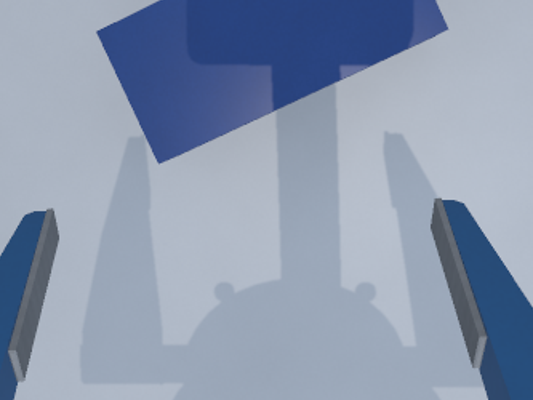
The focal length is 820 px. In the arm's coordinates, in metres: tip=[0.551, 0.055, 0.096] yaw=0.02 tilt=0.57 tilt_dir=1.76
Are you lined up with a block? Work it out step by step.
Block: at (272, 28)
Spot straight below the gripper: (277, 167)
Offset right in the picture ≈ 0.002 m
Offset up in the picture ≈ 0.035 m
Picture right, in the arm's axes = (cos(yaw), sin(yaw)) = (cos(0.02), sin(0.02)) = (1.000, 0.020)
Picture up, in the arm's axes = (-sin(yaw), cos(yaw)) = (-0.020, 1.000)
Move = offset right · picture right + offset up · picture up = 0.002 · (1.000, 0.020) + 0.035 · (-0.020, 1.000) = (0.001, 0.035) m
Goal = tip + move = (0.551, 0.055) + (0.001, 0.035) = (0.552, 0.090) m
Length of the move = √(0.001² + 0.035²) = 0.035 m
Lined up (within 0.02 m)? 0.035 ≥ 0.02, so no
